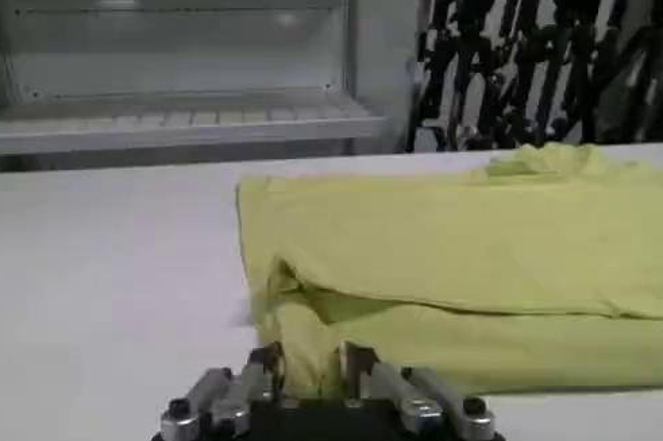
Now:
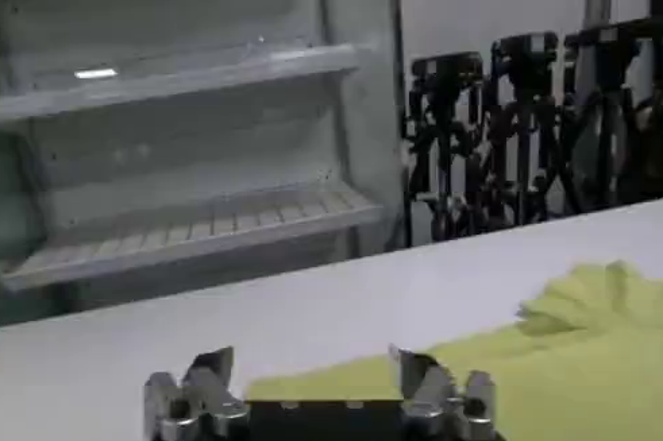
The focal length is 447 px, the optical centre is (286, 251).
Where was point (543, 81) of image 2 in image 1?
[591, 3]
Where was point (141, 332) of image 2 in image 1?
[67, 199]
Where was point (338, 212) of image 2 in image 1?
[335, 119]
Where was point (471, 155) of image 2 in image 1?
[493, 77]
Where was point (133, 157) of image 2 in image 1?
[111, 27]
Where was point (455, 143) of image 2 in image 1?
[477, 61]
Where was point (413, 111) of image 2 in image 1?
[437, 20]
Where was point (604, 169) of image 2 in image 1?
[633, 119]
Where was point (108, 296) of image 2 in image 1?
hidden
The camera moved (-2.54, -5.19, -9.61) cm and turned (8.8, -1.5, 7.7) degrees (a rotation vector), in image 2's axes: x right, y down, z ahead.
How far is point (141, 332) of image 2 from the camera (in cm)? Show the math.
Match in image 1: (67, 199)
Lens distortion: small
Corrected for the turn = (67, 199) rotated by (-8.8, 1.5, -7.7) degrees = (81, 297)
Disparity in x = 81 - 141 = -60 px
Pixels from centre = 81 - 286 = -205 px
Depth = (focal length * move right - pixels from centre * move ahead) / disparity = (447 * (-2.54) - (-205) * (-9.61)) / (-60) = (-1135.38 - 1970.05) / (-60) = -3105.43 / (-60) = 51.8 cm
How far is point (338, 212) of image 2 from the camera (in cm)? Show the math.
Match in image 1: (335, 119)
Lens distortion: small
Corrected for the turn = (335, 119) rotated by (-8.8, 1.5, -7.7) degrees = (332, 185)
Disparity in y = 185 - 212 = -27 px
Pixels from centre = 185 - 251 = -66 px
Depth = (focal length * move down - pixels from centre * move ahead) / disparity = (447 * (-5.19) - (-66) * (-9.61)) / (-27) = (-2319.93 - 634.26) / (-27) = -2954.19 / (-27) = 109.4 cm
